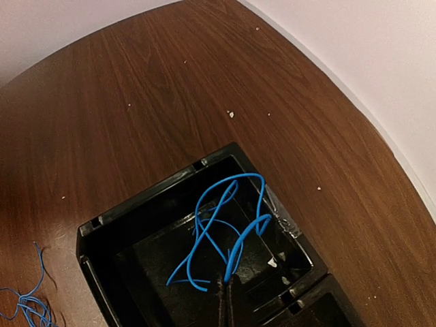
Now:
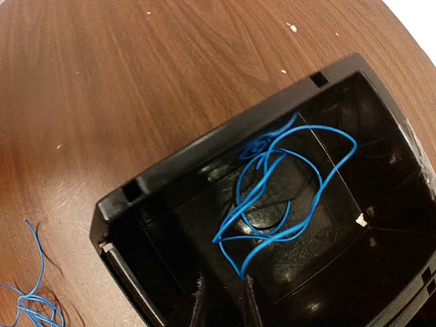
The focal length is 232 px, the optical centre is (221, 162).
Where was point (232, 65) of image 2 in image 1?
[180, 148]
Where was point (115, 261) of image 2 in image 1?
[89, 270]
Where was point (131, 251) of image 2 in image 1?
[100, 265]
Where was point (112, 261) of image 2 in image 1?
[87, 269]
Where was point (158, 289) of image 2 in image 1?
[113, 292]
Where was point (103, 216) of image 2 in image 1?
[81, 234]
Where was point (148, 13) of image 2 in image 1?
[129, 105]
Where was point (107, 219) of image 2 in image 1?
[82, 235]
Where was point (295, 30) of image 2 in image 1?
[232, 116]
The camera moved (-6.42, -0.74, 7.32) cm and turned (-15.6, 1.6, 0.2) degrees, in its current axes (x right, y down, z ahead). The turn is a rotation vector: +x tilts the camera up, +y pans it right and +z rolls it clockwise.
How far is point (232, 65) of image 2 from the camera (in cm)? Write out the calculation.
Same point in image 1: (180, 148)
Lens distortion: too large to triangulate
Estimated depth ~ 17.9 cm
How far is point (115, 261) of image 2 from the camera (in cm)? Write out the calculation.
Same point in image 1: (89, 270)
Lens distortion: too large to triangulate
Estimated depth ~ 10.9 cm
